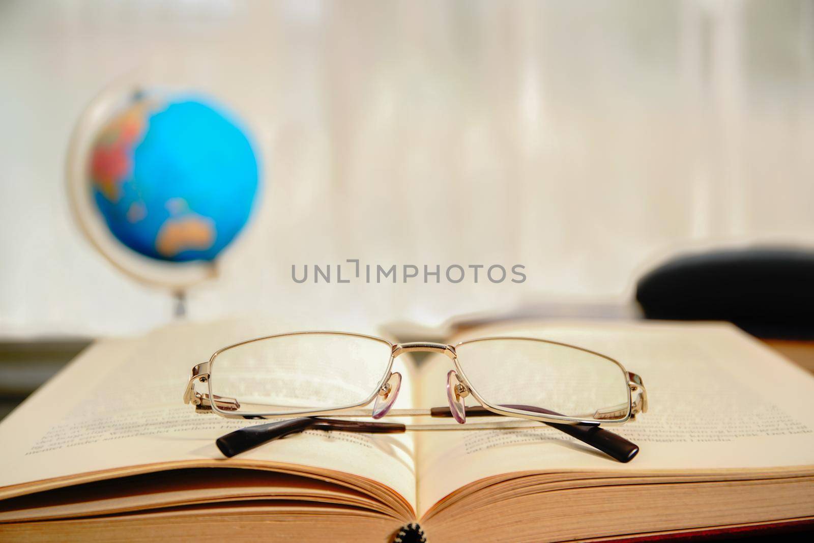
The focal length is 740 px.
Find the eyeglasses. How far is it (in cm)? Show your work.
Location: (373, 380)
Opposite edges: (187, 383), (646, 393)
Size in pixels = sqrt((646 - 187)^2 + (393 - 383)^2) = 459 px
Actual size: about 14.3 cm
Depth = focal length * actual size / size in pixels = 740 * 14.3 / 459 = 23.1 cm
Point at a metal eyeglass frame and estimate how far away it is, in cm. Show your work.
Location: (389, 392)
Opposite edges: (184, 399), (646, 408)
Size in pixels = sqrt((646 - 184)^2 + (408 - 399)^2) = 462 px
Actual size: about 13.1 cm
Depth = focal length * actual size / size in pixels = 740 * 13.1 / 462 = 21.0 cm
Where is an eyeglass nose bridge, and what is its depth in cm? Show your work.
Location: (423, 348)
Opposite edges: (393, 347), (454, 349)
Size in pixels = sqrt((454 - 393)^2 + (349 - 347)^2) = 61 px
Actual size: about 1.9 cm
Depth = focal length * actual size / size in pixels = 740 * 1.9 / 61 = 23.0 cm
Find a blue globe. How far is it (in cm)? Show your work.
Location: (173, 177)
Opposite edges: (100, 132), (245, 223)
Size in pixels = sqrt((245 - 100)^2 + (223 - 132)^2) = 171 px
Actual size: about 9.2 cm
Depth = focal length * actual size / size in pixels = 740 * 9.2 / 171 = 39.8 cm
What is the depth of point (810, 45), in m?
0.56
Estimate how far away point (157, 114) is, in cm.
40.6
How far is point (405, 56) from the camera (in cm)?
56.7
